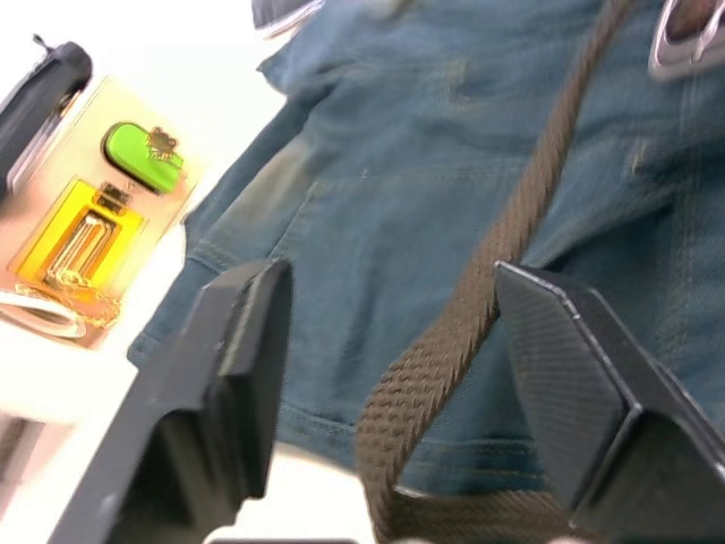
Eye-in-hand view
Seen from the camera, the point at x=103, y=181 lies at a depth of 44.3 centimetres.
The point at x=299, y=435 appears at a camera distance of 22.0 centimetres.
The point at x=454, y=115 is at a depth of 26.8 centimetres.
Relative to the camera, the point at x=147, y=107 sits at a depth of 46.5 centimetres.
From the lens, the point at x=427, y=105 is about 29.0 centimetres away.
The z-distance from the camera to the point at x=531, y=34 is 25.4 centimetres.
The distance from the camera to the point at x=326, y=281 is 26.3 centimetres.
